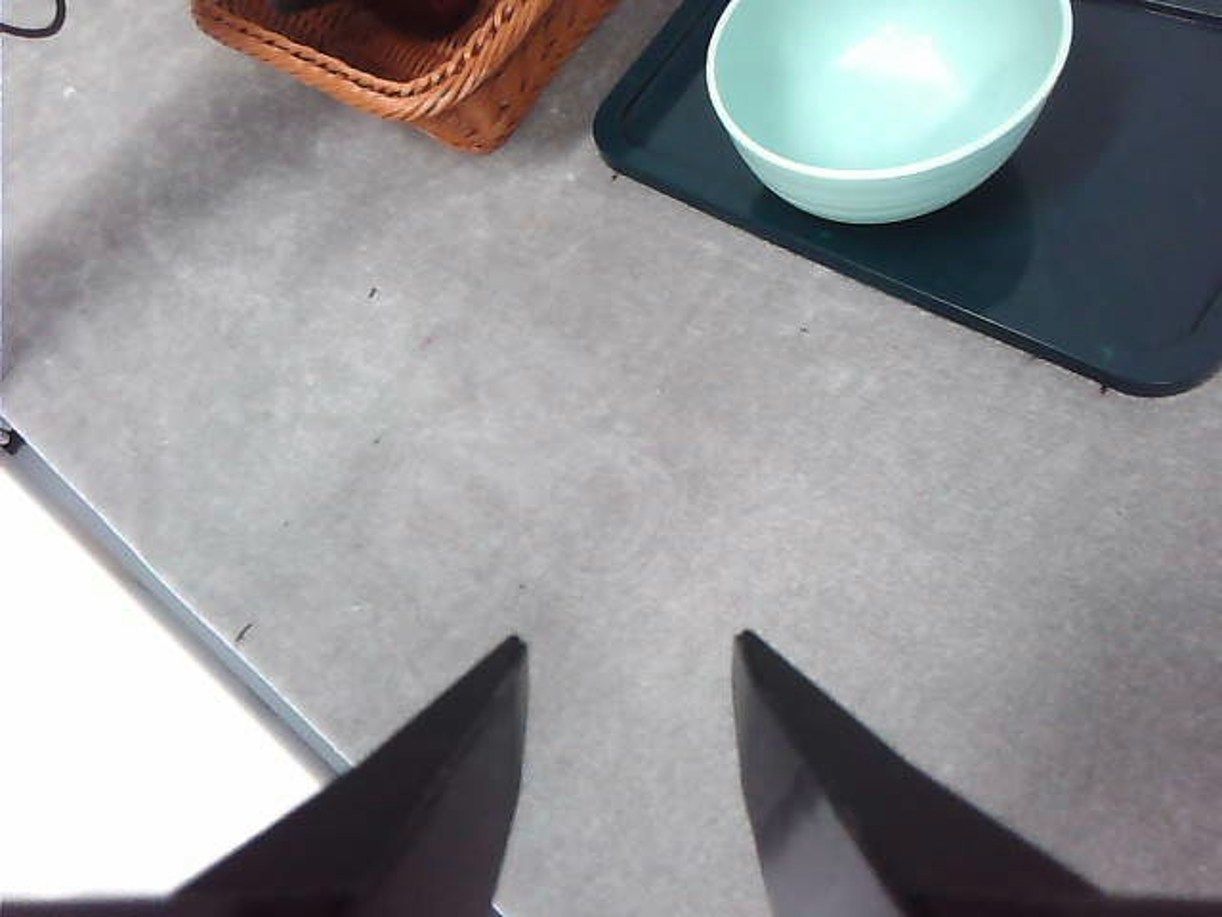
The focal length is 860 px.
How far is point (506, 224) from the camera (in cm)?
38.9
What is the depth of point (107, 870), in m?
0.32
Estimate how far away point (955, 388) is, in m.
0.30
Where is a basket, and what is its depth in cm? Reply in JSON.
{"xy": [468, 85], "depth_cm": 34.4}
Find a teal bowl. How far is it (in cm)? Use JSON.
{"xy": [871, 109], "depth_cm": 34.9}
